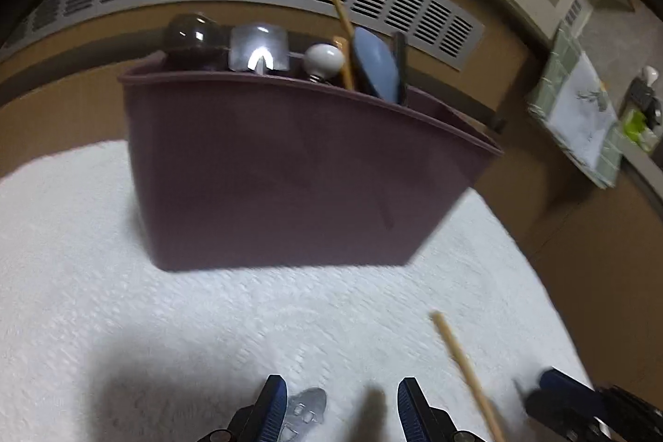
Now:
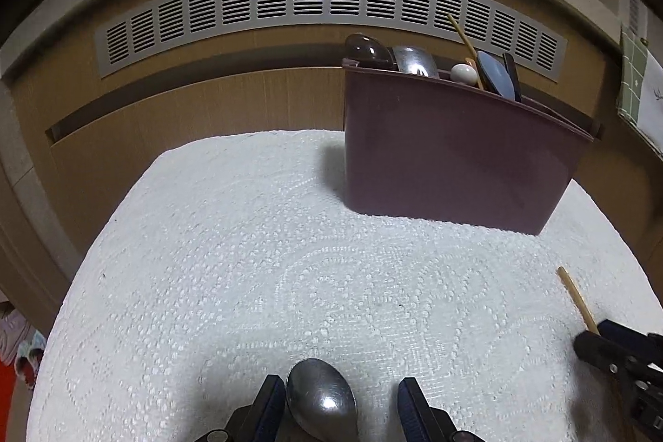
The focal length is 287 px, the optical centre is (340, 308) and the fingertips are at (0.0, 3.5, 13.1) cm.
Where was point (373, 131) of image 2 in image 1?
[166, 163]
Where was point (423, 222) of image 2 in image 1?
[247, 275]
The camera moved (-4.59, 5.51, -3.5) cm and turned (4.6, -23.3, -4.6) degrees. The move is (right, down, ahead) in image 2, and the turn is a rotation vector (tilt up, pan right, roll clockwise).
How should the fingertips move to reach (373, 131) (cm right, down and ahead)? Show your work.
Same point in image 1: (166, 163)
Lens distortion: too large to triangulate
Depth ≈ 14.5 cm
Right of the camera ≈ 1.9 cm
Down from the camera ≈ -10.4 cm
Offset = (right, down, depth) - fingertips = (1.9, -10.4, 14.5) - (0.0, 3.5, 13.1) = (1.9, -13.9, 1.4) cm
Between the fingers? no
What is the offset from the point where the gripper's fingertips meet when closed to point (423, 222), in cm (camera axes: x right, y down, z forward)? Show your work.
Same point in image 1: (247, 275)
Lens distortion: small
Without the rotation = (247, 275) rotated by (-4.6, 23.3, 4.6) degrees = (369, 297)
Parallax in y = 297 - 222 = 75 px
Pixels from centre = 297 - 308 = -11 px
Depth = (focal length · move down - pixels from centre · move ahead) / parallax = (287 · 5.51 - (-11) · (-3.5)) / 75 = (1581.37 - 38.5) / 75 = 1542.87 / 75 = 20.6 cm
Right of the camera ≈ 6.3 cm
Down from the camera ≈ -6.5 cm
Offset = (right, down, depth) - fingertips = (6.3, -6.5, 20.6) - (0.0, 3.5, 13.1) = (6.3, -10.0, 7.5) cm
Between the fingers? no
